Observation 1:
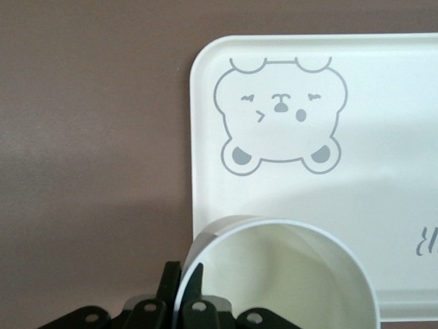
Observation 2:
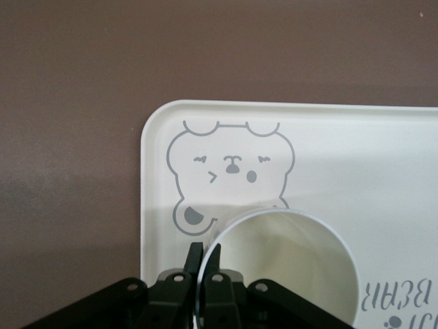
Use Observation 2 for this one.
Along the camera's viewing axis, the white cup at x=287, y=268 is 19.3 centimetres out.
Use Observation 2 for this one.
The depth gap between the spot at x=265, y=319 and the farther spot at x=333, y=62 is 12.3 centimetres.
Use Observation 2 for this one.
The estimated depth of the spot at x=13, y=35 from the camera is 20.1 centimetres.
